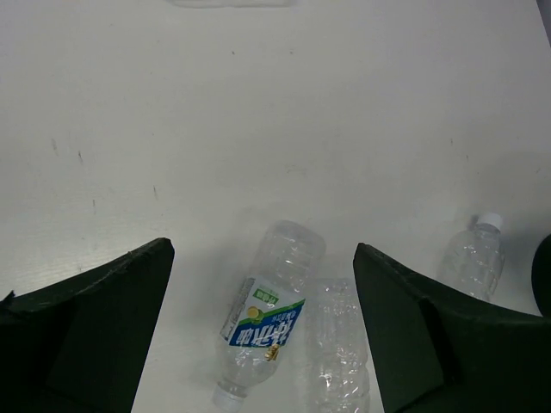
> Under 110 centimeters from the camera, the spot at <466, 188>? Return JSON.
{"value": true}
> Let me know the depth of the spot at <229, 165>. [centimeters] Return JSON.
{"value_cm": 40.3}
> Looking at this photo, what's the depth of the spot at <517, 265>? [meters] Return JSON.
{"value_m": 0.505}
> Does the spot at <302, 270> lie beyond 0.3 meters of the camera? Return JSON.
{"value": true}
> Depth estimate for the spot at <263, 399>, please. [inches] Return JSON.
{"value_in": 14.6}
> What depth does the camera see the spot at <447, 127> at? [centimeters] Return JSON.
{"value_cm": 50.9}
